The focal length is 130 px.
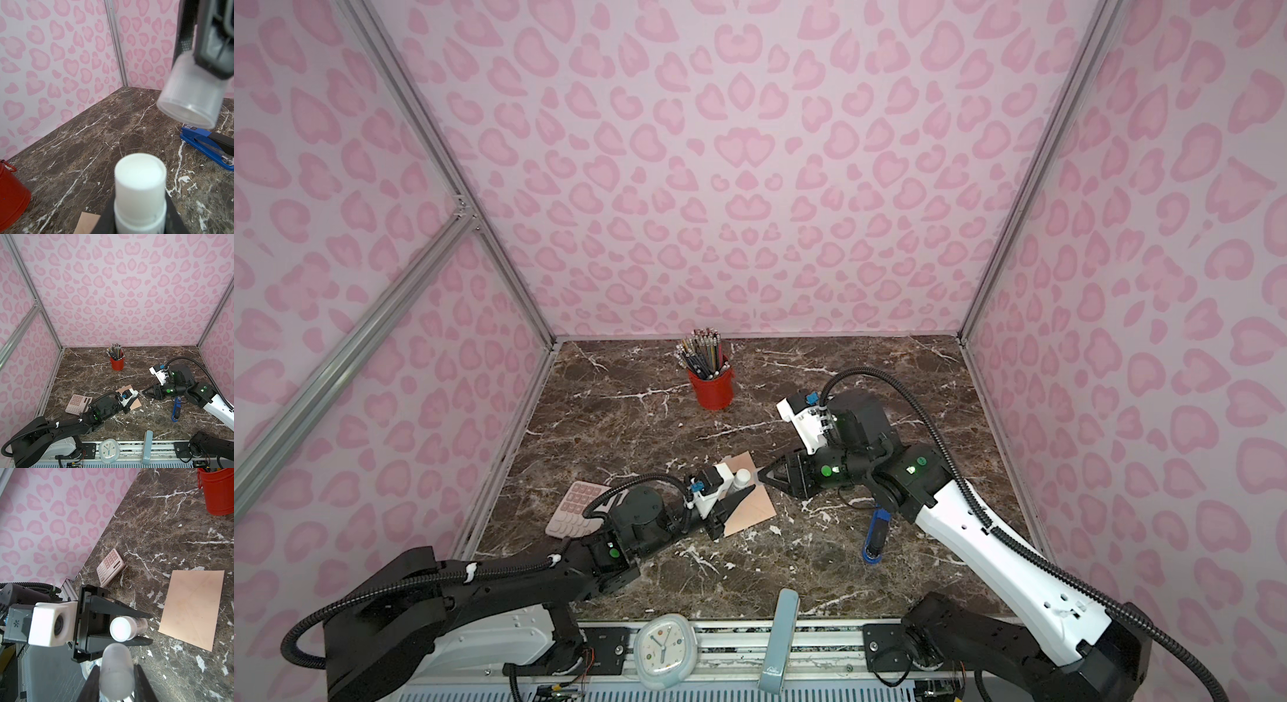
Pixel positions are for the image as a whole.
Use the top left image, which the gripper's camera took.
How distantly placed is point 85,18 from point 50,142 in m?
0.531

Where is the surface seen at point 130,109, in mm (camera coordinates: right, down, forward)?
(64, -29, 572)

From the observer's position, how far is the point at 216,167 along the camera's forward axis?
0.873 ft

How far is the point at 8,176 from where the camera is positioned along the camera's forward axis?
1.037 feet

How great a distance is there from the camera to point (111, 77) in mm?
799

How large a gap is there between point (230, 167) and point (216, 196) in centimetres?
7.1

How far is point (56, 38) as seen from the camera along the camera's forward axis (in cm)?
57.3

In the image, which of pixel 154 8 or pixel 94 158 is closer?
pixel 94 158

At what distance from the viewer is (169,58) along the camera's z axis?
0.616m

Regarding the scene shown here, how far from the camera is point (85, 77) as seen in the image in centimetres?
68.6

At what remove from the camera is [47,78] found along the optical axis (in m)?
0.578

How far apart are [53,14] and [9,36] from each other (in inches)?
6.91

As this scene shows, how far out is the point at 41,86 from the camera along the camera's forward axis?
569 millimetres

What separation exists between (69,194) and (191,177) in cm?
28.2

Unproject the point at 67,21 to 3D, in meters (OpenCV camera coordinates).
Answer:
(-0.201, -0.375, 0.589)

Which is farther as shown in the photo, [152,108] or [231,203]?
[152,108]

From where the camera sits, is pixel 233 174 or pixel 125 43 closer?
pixel 233 174
